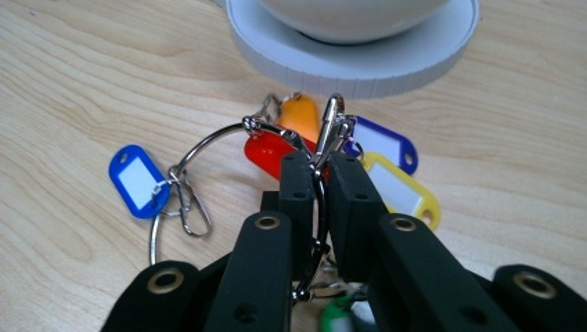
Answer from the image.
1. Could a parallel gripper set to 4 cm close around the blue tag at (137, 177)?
yes
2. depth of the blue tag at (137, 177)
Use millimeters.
143 mm
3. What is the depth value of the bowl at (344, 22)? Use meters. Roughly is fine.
0.14 m
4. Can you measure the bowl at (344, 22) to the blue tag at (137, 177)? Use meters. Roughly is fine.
0.12 m
